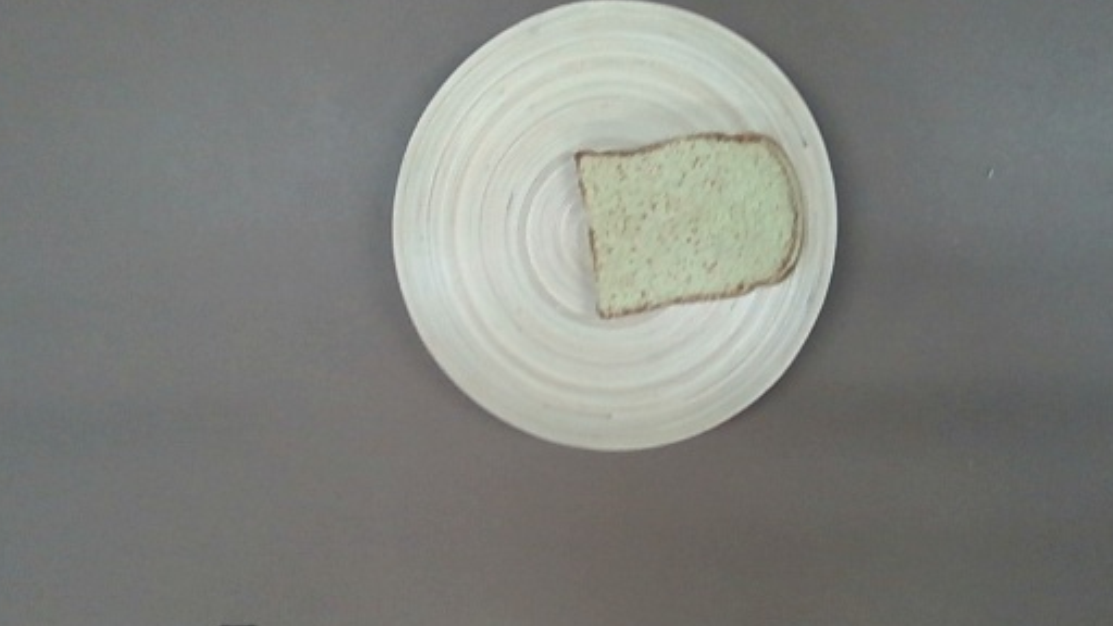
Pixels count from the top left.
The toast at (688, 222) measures 0.14 m across.
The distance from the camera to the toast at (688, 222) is 0.57 m.
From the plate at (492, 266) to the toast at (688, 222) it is 0.14 m.
